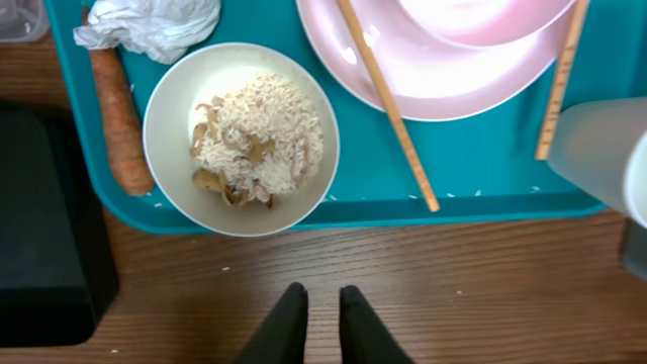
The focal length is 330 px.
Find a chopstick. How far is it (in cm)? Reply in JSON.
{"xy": [354, 24], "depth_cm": 19.8}
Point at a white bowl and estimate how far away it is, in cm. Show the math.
Pixel: (223, 65)
Edge pixels: (144, 140), (339, 140)
Size in pixels = 339 − 144 = 195 px
Actual size ≈ 12.0 cm
Depth = focal length × actual size ÷ size in pixels = 330 × 12.0 ÷ 195 = 20.3 cm
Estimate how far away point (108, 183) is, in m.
0.241
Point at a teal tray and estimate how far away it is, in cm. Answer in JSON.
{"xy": [495, 186], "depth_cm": 26.1}
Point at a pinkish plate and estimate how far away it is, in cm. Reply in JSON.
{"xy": [450, 81], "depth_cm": 23.0}
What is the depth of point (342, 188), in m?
0.260
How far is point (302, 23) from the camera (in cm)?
22.2
